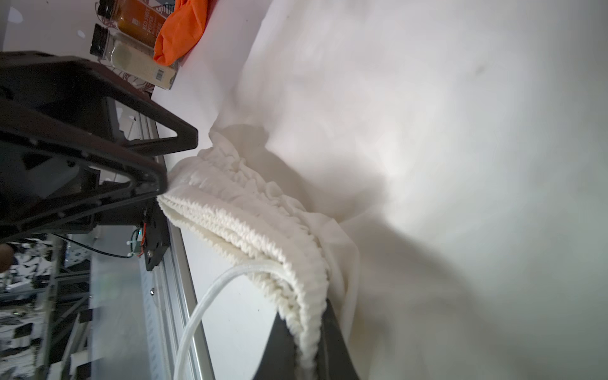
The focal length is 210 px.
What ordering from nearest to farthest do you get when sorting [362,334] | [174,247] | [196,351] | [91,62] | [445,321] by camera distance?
[445,321] → [362,334] → [91,62] → [196,351] → [174,247]

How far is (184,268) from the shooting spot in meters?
0.266

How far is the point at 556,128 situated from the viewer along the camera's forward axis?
7.7cm

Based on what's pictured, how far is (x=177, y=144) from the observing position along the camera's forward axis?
0.164 metres

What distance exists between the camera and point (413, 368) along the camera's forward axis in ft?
0.331

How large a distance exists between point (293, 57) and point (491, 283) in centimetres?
17.8

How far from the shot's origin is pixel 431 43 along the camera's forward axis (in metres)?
0.106

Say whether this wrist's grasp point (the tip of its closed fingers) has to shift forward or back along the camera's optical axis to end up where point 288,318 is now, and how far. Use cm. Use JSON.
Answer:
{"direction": "back", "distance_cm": 2.7}

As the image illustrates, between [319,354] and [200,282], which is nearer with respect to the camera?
[319,354]

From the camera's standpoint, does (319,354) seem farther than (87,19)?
No

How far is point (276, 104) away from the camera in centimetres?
17.5

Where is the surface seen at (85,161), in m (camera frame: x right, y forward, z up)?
(-0.098, 0.095, 0.011)

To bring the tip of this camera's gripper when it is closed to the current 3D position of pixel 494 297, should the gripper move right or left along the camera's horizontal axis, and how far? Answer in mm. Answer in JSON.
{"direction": "right", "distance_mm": 75}

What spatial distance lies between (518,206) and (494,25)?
7.3 cm

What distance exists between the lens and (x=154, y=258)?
0.997 ft

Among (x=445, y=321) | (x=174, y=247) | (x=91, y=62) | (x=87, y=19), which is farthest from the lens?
(x=87, y=19)

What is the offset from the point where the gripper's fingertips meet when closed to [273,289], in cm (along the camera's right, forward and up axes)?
(-1.2, -1.7, 1.6)

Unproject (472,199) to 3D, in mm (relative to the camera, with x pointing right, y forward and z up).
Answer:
(71, 89, -4)

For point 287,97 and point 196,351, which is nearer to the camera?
point 287,97

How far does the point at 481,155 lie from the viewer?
0.089 metres

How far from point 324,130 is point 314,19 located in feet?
0.283

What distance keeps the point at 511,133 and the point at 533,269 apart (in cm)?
4.9

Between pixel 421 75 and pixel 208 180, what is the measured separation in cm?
12.0

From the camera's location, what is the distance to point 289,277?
0.073 metres

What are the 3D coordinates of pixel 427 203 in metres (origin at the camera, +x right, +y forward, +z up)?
(0.058, 0.099, -0.007)

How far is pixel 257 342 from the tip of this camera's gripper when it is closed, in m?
0.102
